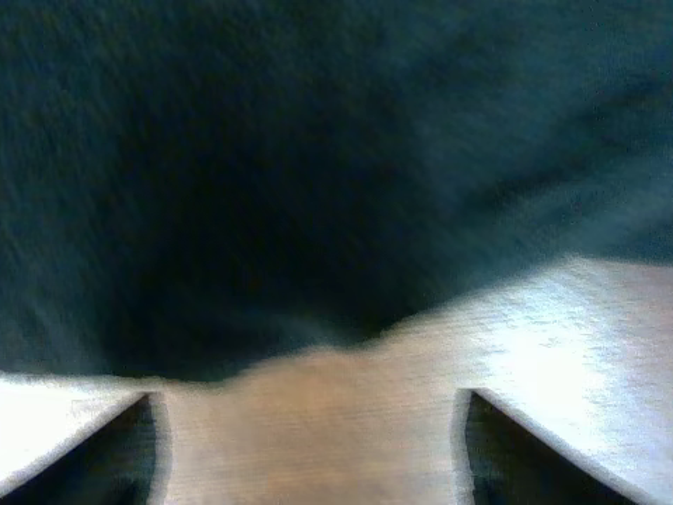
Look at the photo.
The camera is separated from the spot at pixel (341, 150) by 6.9 centimeters.
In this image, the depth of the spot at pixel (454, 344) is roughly 11.3 centimeters.
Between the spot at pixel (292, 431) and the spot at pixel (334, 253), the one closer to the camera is the spot at pixel (334, 253).
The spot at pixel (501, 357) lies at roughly 11.6 centimeters from the camera.
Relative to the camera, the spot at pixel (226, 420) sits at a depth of 11.4 centimeters.
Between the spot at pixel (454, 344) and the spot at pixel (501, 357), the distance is 1.3 centimeters.
